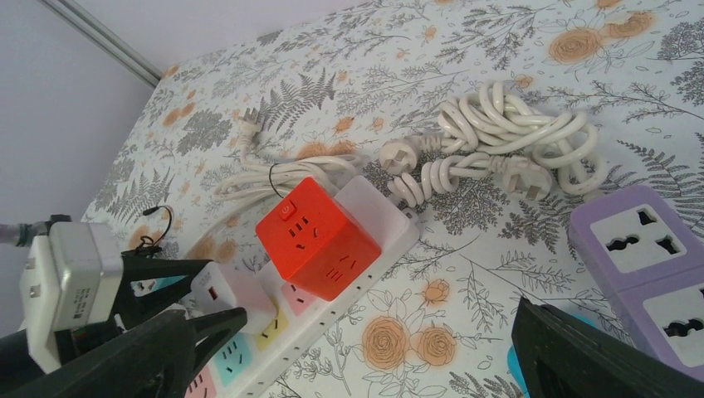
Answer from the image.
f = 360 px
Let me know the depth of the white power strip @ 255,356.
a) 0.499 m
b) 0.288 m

b) 0.288 m

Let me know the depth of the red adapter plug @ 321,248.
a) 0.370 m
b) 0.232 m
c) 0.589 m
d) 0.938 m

b) 0.232 m

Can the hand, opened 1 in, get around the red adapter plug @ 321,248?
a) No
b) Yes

a) No

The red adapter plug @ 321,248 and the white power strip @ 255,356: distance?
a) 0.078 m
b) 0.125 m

b) 0.125 m

